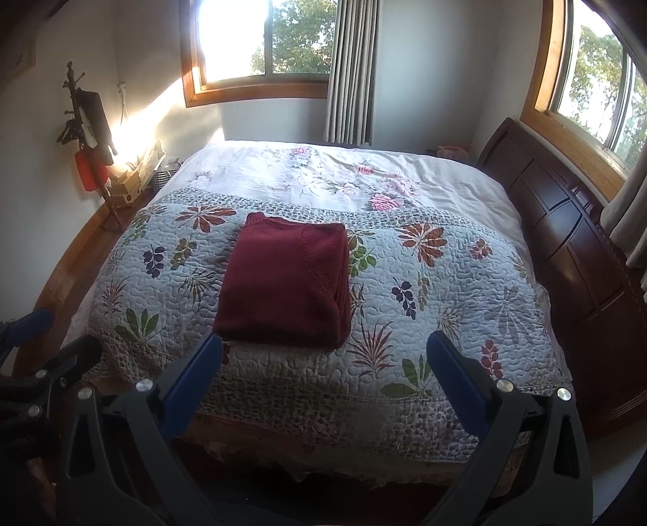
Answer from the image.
### I'd like to know the distance between the surface at [160, 164] and the surface at [220, 239]. Answer in m.
2.27 m.

### At what distance from the camera does the surface at [264, 115] appear, in m?
1.91 m.

### Which one is more distant from the lens: the surface at [220, 239] or the surface at [344, 261]?
The surface at [220, 239].

### Please tell me the depth of the surface at [353, 75] as seen from the camera. Answer in m.
1.45 m.

### Can you tell how far the surface at [170, 326] is from the camera, in m?
0.45 m.

### Tell me how far into the scene the surface at [161, 124] sits, measured from the camera. Answer in m.
1.92 m.

### How far back from the lens is the surface at [160, 164], in m?
2.02 m.

